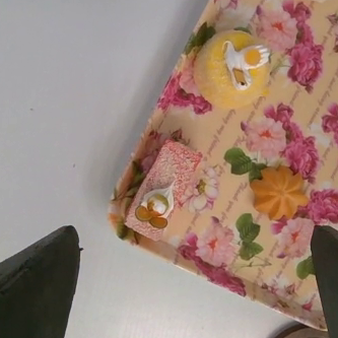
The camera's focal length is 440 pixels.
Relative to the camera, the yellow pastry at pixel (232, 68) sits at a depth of 291 mm.
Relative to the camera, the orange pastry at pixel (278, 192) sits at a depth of 324 mm.
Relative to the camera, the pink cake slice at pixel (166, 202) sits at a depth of 280 mm.
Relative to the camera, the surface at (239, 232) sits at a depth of 332 mm.
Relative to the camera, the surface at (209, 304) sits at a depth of 338 mm.
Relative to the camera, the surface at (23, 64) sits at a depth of 312 mm.
